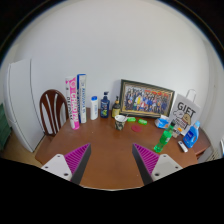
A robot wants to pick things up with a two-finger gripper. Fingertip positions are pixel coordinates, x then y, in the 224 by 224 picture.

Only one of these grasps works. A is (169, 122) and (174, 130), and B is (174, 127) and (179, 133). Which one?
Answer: A

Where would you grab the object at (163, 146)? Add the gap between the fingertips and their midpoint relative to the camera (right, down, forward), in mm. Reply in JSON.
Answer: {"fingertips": [[167, 123], [175, 130]], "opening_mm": 69, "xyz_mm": [339, 87, 414]}

